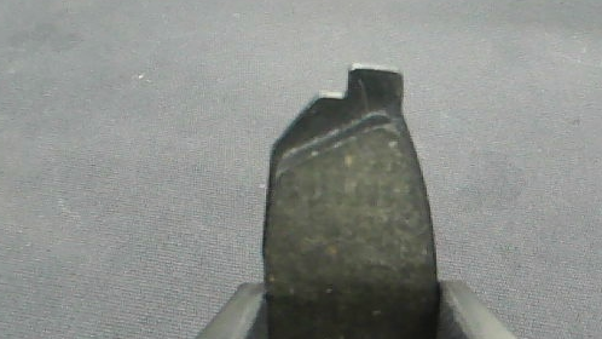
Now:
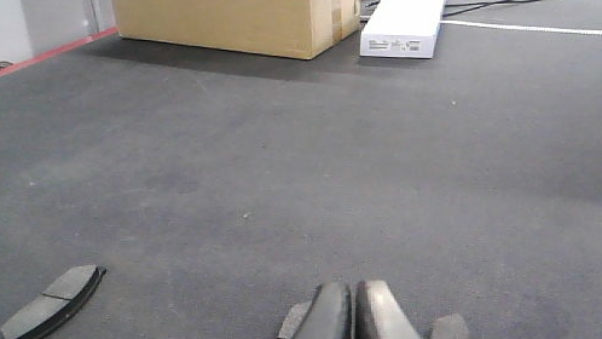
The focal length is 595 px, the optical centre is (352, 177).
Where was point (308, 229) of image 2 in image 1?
[220, 89]
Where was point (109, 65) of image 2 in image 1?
out of view
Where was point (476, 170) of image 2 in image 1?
out of view
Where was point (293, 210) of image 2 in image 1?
[199, 64]
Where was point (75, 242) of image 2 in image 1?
out of view
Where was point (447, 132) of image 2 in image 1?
out of view
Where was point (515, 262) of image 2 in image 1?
[461, 111]
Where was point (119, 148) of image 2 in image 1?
out of view
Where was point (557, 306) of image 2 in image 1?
[508, 162]
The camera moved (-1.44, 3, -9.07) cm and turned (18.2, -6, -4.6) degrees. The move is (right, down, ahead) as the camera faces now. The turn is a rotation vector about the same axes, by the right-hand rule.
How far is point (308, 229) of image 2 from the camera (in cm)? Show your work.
In image 1: (220, 89)
Lens distortion: small
Without the rotation = (220, 89) rotated by (-18.2, 6, 4.6) degrees = (284, 272)
Disparity in y = 272 - 229 = 43 px
Pixels from centre = 272 - 177 = 95 px
Depth = (focal length × move down - pixels from centre × move ahead) / disparity = (595 × 3 - 95 × (-9.07)) / 43 = (1785 - (-861.65)) / 43 = 2646.65 / 43 = 61.6 cm
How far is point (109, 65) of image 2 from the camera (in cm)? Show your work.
In image 1: out of view, so can't triangulate
Estimated depth ≈ 112.8 cm
